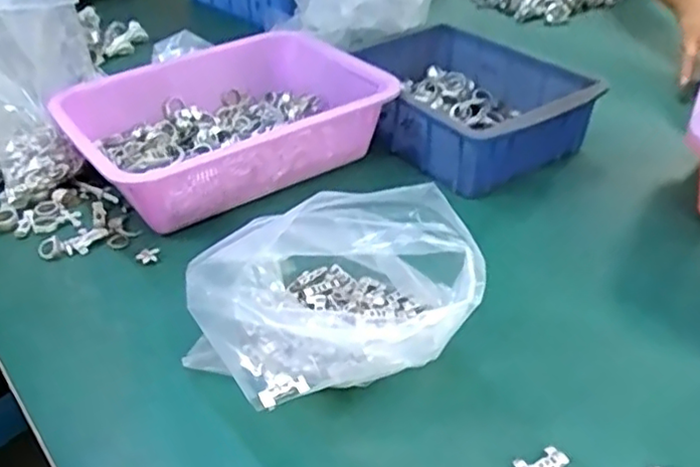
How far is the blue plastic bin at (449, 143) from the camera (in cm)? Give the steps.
Edges: (356, 53), (584, 137)
True size ≈ 26.4 cm
Size in the image = √((584 − 356)² + (137 − 53)²) = 243 px
Focal length ≈ 640 px
Distance = focal length × true size ÷ size in the image = 640 × 26.4 ÷ 243 = 69.5 cm
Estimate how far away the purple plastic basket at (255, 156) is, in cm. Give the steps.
Edges: (95, 170), (370, 64)
True size ≈ 30.5 cm
Size in the image = √((370 − 95)² + (170 − 64)²) = 295 px
Distance = focal length × true size ÷ size in the image = 640 × 30.5 ÷ 295 = 66.2 cm
